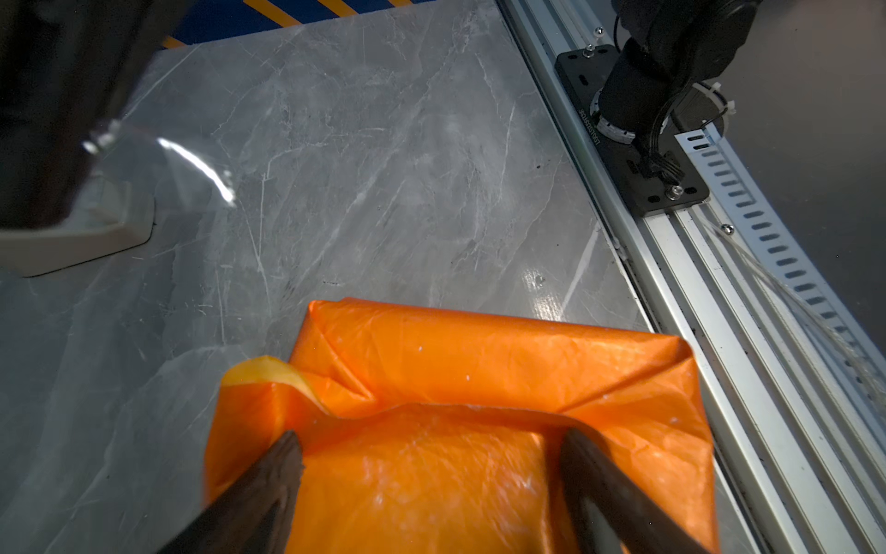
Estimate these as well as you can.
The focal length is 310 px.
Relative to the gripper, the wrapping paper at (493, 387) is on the right.
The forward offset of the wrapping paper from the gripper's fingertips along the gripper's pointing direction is 14 mm.
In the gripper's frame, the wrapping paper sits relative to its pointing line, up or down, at 9 mm up.
